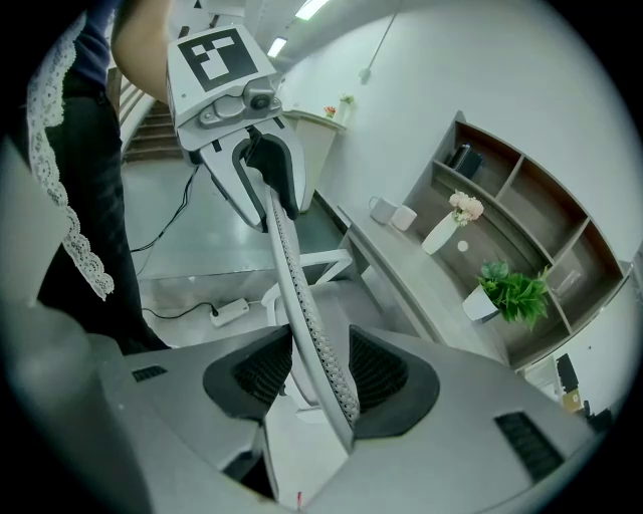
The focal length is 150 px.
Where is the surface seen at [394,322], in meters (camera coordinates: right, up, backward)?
(0.409, -0.390, -0.775)

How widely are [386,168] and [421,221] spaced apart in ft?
1.423

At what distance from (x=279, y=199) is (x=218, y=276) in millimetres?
683

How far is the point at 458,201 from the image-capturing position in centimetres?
41.4

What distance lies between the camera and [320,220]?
1337 millimetres

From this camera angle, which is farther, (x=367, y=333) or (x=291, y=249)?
(x=291, y=249)

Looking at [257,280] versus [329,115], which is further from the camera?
[329,115]

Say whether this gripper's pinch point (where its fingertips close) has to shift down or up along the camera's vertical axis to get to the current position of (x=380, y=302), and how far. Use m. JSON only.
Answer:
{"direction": "down", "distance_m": 0.239}

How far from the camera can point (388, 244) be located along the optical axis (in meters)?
0.502

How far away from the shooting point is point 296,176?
15.3cm

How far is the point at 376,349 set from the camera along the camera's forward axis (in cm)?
7.7

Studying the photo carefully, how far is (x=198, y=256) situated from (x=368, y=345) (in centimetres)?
88.9

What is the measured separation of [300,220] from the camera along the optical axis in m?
1.241

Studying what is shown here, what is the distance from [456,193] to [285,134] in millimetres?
619

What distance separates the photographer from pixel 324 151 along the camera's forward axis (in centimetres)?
99.9

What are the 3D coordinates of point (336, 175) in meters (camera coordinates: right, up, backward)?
(0.124, 0.733, -1.302)

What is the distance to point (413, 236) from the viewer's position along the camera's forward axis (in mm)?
654

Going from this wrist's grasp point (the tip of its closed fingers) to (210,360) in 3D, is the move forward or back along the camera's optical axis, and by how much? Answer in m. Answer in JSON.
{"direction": "back", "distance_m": 0.059}

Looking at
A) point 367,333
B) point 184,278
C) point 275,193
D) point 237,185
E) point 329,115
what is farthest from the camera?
point 329,115

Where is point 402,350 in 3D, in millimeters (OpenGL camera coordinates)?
(40, -48, -63)

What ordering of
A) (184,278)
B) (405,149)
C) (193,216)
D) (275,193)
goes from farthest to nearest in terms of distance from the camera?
1. (193,216)
2. (405,149)
3. (184,278)
4. (275,193)

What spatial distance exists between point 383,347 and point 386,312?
0.859 metres

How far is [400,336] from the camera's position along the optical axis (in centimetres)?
8.0

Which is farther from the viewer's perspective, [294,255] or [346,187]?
[346,187]

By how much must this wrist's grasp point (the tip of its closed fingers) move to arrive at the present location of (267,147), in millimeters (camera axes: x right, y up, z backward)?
(-54, 173, -36)

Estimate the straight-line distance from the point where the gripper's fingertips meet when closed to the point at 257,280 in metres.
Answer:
0.780

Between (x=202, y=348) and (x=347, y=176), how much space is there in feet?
4.474
